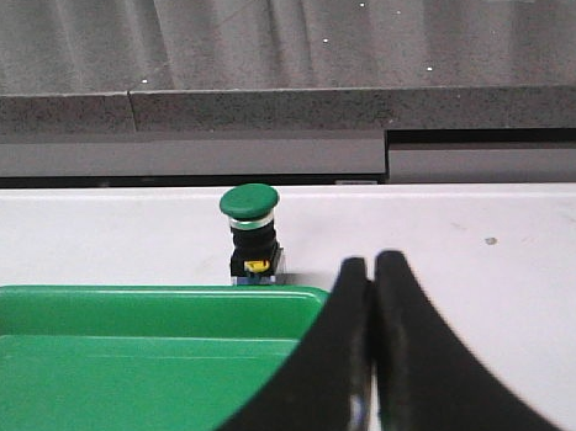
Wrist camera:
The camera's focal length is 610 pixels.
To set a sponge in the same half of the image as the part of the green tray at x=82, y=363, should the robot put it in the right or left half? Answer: left
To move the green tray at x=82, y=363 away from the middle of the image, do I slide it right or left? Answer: left
